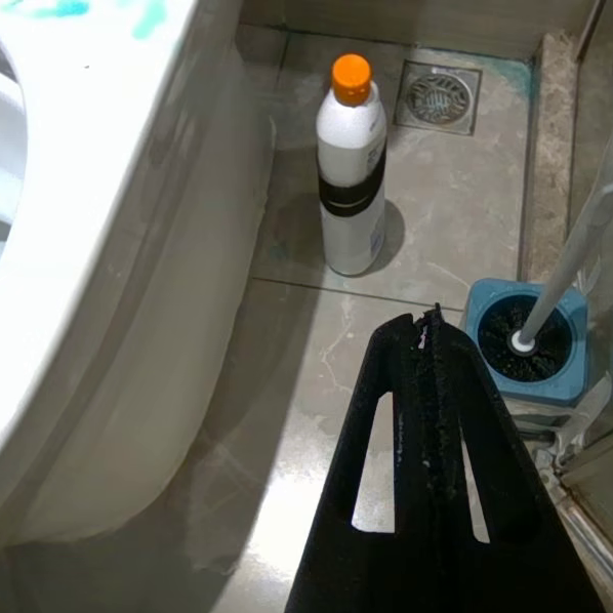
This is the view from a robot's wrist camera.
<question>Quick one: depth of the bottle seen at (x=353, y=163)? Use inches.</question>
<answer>22.3 in</answer>
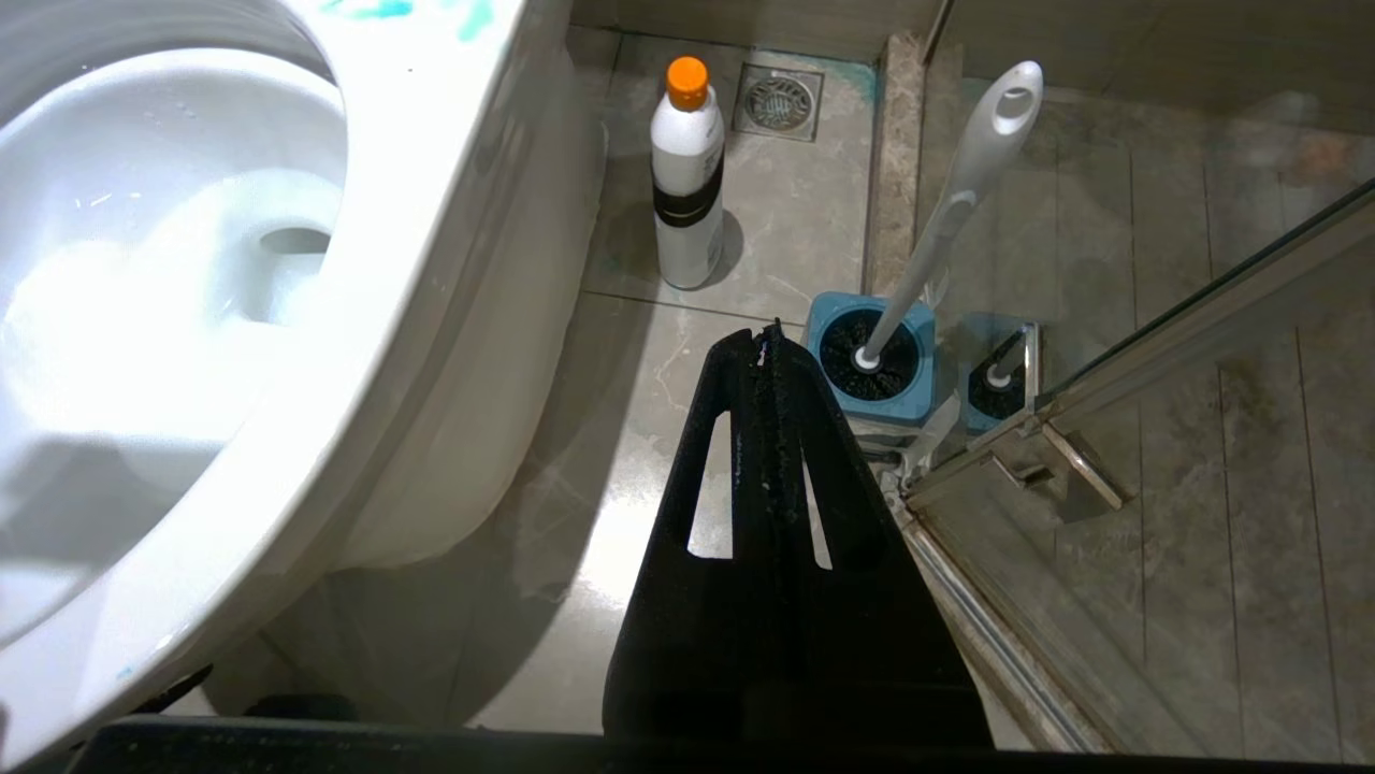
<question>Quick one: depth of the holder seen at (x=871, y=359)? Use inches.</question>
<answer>22.1 in</answer>
